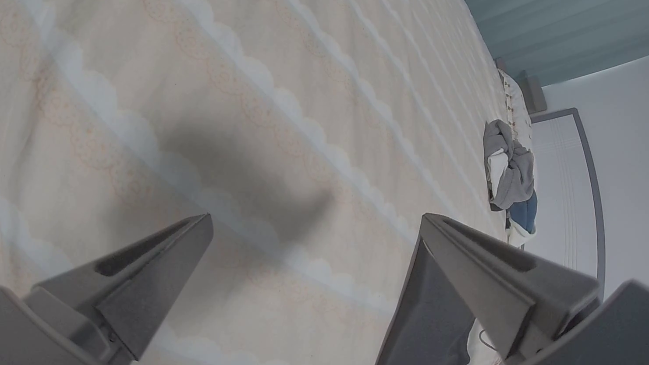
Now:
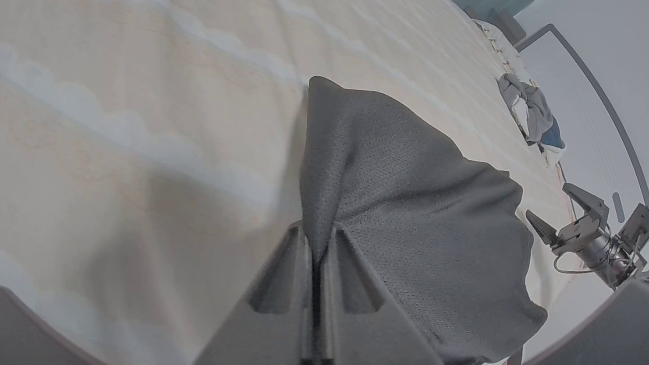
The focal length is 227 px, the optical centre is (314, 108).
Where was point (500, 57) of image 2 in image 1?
[508, 114]
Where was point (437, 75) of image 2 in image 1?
[368, 37]
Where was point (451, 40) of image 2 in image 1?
[440, 45]
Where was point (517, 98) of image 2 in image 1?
[499, 151]
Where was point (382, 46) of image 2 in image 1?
out of view
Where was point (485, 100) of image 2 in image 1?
[447, 121]
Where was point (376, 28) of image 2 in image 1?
out of view
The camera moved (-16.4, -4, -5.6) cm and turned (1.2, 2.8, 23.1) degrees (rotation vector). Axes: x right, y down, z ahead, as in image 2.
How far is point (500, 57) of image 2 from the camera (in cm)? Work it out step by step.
Match in image 1: (508, 114)
Lens distortion: too large to triangulate
Depth by eye: about 103.3 cm
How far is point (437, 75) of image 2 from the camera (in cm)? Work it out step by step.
Match in image 1: (368, 37)
Lens distortion: too large to triangulate
Depth by eye: about 30.0 cm
